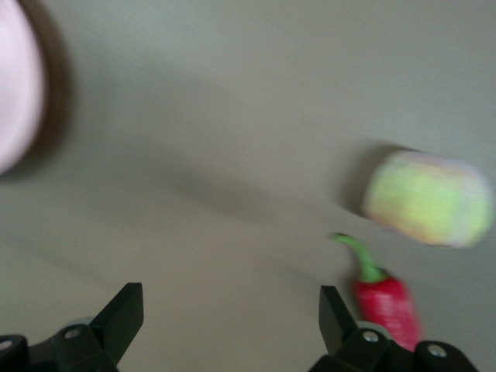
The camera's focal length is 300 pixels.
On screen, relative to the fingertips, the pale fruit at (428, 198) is higher.
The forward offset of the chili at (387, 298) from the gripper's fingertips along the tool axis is 3.1 in.
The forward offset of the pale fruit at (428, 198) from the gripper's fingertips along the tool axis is 1.2 in.
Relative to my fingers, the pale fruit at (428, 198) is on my right.
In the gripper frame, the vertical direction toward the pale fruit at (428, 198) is up.
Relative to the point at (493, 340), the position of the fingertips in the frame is higher.
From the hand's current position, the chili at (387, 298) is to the right.
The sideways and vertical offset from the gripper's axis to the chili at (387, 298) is 4.9 in right and 1.4 in down.
